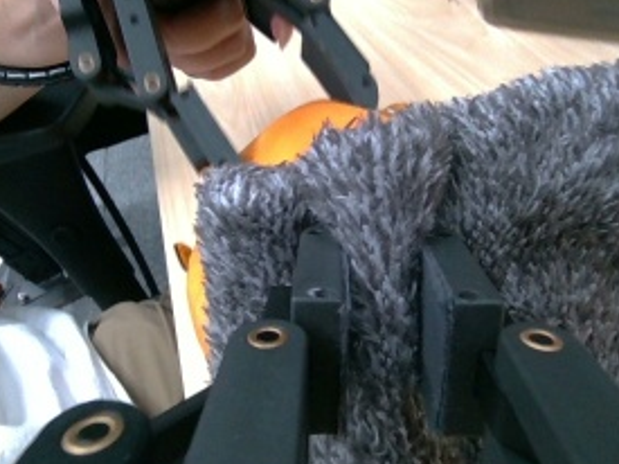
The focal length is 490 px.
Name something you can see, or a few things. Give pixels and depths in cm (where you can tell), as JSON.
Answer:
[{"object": "orange toy", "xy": [311, 127]}, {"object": "grey cloth", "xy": [525, 179], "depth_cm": 9.1}]

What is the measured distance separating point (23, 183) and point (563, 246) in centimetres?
44.0

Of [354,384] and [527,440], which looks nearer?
[527,440]

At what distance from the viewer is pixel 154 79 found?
0.523ft

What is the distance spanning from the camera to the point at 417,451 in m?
0.092

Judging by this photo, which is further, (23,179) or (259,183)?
(23,179)

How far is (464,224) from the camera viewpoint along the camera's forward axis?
0.307ft

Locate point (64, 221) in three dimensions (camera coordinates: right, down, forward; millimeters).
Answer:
(-232, -10, 470)

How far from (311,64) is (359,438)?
131mm

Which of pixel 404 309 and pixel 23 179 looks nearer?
pixel 404 309

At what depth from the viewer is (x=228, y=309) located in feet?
0.331

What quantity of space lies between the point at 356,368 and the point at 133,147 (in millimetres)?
1782

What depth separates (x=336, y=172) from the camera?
87 millimetres

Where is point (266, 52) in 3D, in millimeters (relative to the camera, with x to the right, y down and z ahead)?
(-36, -154, 418)

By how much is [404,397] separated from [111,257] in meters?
0.491

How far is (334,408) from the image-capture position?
77 mm

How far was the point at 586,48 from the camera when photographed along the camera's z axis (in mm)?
287

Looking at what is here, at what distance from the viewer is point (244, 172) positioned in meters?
0.094
